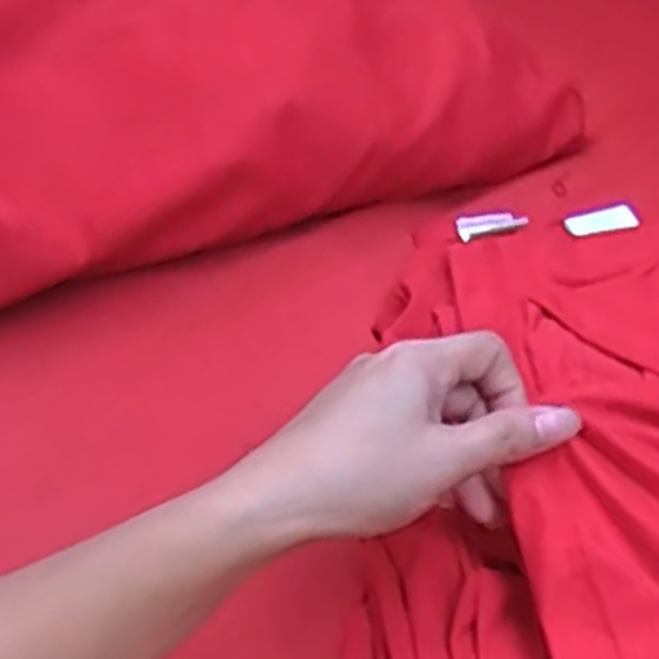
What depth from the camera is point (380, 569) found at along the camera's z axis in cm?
43.4

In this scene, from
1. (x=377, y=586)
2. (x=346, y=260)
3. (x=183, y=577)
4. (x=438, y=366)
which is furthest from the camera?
(x=346, y=260)

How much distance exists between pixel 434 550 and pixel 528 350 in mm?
110

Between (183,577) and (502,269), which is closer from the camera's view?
(183,577)

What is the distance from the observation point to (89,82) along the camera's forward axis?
20.53 inches

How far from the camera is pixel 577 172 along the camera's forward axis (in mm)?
604

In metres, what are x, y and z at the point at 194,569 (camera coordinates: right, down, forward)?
(-0.047, 0.084, 0.333)

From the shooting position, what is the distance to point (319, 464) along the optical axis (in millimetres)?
347

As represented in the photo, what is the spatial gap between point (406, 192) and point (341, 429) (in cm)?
24.9

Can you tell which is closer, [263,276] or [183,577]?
[183,577]

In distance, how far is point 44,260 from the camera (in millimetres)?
515

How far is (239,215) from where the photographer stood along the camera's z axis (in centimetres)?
54.4

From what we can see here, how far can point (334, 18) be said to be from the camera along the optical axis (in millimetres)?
552

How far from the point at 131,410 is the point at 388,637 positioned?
0.20 metres

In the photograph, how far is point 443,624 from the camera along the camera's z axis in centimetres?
40.4

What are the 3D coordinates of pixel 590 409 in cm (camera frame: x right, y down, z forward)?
(9.9, 3.1, 38.6)

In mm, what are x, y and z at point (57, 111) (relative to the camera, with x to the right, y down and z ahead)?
(-150, -121, 516)

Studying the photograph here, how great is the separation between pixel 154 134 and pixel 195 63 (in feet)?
0.16

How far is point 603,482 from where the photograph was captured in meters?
0.38

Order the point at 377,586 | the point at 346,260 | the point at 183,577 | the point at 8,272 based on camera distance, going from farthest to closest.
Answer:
1. the point at 346,260
2. the point at 8,272
3. the point at 377,586
4. the point at 183,577

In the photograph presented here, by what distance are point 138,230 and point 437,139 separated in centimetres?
17.9

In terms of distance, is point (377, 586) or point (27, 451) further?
point (27, 451)

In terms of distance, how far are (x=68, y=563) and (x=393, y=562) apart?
0.511ft
